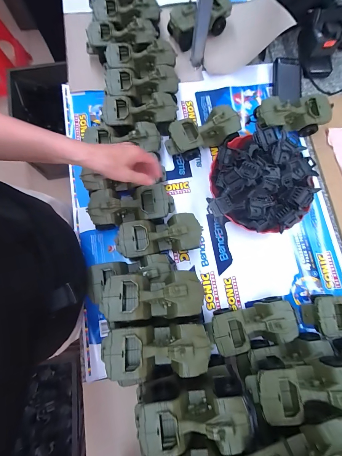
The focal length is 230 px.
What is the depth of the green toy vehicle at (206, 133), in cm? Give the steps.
Edge pixels: (165, 145), (240, 119)
Actual size ≈ 20.0 cm
Apparent size = √((240 - 165)² + (145 - 119)²) = 79 px
Distance = focal length × actual size / apparent size = 230 × 20.0 / 79 = 58.2 cm
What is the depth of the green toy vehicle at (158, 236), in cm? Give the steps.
Edge pixels: (115, 243), (201, 229)
Actual size ≈ 19.8 cm
Apparent size = √((201 - 115)² + (243 - 229)²) = 87 px
Distance = focal length × actual size / apparent size = 230 × 19.8 / 87 = 52.3 cm
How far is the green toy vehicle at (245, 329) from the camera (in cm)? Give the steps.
Edge pixels: (210, 338), (295, 316)
Actual size ≈ 18.8 cm
Apparent size = √((295 - 210)² + (338 - 316)²) = 88 px
Distance = focal length × actual size / apparent size = 230 × 18.8 / 88 = 49.1 cm
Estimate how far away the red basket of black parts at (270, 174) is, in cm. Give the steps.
Edge pixels: (210, 175), (318, 175)
Actual size ≈ 25.8 cm
Apparent size = 318 - 210 = 108 px
Distance = focal length × actual size / apparent size = 230 × 25.8 / 108 = 54.9 cm
